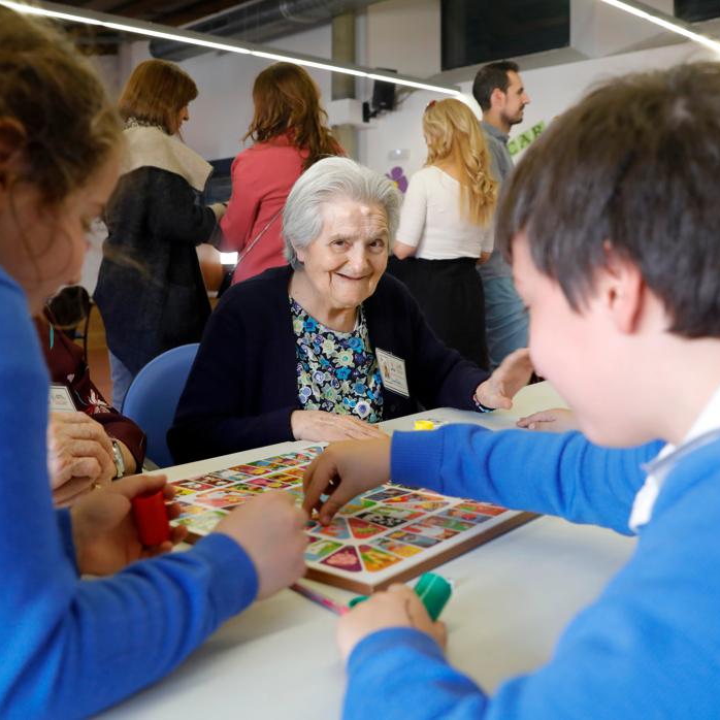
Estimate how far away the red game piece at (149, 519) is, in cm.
102.2
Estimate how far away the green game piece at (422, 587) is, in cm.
84.9
